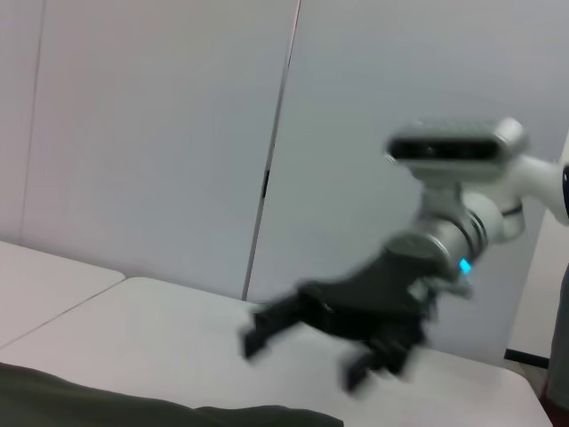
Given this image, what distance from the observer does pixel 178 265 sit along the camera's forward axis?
82.7 centimetres

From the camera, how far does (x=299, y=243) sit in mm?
785

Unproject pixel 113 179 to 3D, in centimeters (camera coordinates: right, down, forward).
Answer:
(-25.0, -5.7, 82.6)

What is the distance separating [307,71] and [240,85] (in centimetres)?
9.6

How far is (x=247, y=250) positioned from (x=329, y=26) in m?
0.334

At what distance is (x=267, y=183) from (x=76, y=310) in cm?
30.4

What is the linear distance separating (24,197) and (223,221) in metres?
0.326

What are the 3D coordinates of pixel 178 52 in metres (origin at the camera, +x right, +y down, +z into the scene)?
(-0.142, -0.233, 0.774)

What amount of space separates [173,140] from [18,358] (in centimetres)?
37.2

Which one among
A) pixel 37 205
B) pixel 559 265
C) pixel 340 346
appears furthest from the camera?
pixel 559 265

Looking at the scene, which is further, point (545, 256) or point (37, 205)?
point (545, 256)

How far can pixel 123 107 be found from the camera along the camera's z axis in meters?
0.804

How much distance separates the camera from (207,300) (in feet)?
2.580

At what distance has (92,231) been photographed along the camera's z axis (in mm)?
847

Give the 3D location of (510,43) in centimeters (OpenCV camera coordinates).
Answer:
(29.4, -22.0, 69.3)

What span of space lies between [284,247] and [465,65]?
346 millimetres

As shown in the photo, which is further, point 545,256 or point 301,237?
point 545,256

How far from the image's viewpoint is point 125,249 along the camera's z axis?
2.757 ft

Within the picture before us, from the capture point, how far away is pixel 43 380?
49.9 cm

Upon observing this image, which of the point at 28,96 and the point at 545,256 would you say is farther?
the point at 545,256

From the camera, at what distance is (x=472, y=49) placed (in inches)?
27.62

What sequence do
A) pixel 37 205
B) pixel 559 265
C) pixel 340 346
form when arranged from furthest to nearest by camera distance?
pixel 559 265 → pixel 37 205 → pixel 340 346

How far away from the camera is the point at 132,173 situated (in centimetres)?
81.8
